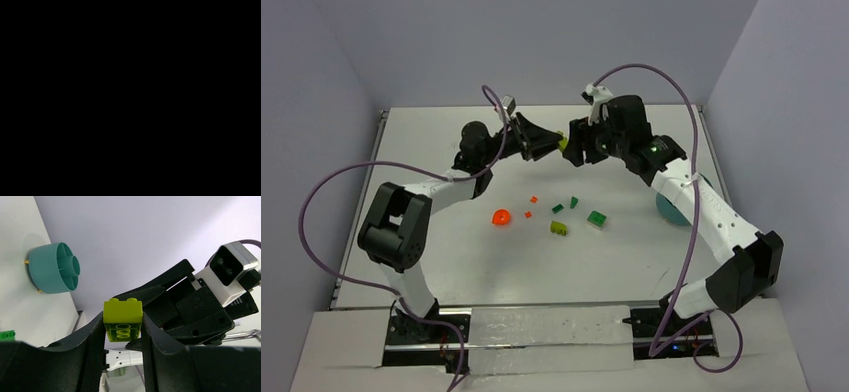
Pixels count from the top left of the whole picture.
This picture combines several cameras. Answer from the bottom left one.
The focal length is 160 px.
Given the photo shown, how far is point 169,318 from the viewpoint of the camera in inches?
8.92

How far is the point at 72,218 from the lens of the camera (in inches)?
23.30

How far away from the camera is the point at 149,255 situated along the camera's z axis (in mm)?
668

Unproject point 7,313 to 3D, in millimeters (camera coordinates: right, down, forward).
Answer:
(-269, 40, 347)

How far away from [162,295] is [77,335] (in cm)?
17.0

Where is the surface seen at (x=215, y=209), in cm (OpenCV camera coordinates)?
(31.7, -31.6, 58.1)

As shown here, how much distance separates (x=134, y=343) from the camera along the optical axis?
0.17 m

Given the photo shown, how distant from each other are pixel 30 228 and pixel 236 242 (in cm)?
53.4

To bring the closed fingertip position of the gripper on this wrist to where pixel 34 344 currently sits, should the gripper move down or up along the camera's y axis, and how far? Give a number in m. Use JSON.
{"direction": "down", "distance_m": 0.112}

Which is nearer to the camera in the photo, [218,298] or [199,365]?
[199,365]

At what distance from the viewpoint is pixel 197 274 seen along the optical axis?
22.9 cm

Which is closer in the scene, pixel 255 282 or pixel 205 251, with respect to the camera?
pixel 255 282

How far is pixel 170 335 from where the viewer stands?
0.18m

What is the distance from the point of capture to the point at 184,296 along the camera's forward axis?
234 mm

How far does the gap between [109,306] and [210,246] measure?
2.164 ft

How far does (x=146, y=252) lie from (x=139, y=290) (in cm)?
49.2

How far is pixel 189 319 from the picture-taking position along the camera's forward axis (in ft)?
0.69

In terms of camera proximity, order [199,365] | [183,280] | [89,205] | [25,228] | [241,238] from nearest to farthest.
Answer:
[199,365]
[183,280]
[25,228]
[89,205]
[241,238]

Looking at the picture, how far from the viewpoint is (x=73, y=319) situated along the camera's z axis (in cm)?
69.1

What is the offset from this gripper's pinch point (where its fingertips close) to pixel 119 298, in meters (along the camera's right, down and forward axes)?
(-0.006, -0.013, 0.042)

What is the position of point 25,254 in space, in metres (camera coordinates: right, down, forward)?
(-0.289, -0.111, 0.438)

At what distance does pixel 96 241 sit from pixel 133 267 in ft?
0.60

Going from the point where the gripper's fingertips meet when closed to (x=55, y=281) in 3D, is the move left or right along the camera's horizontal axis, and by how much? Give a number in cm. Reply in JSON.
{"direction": "left", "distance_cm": 19.6}

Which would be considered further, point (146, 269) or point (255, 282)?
point (146, 269)

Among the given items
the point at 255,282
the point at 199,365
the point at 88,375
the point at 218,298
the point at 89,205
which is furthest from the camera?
the point at 89,205

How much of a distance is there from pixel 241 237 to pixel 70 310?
75.7 cm

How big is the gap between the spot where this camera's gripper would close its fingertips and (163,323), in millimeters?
100
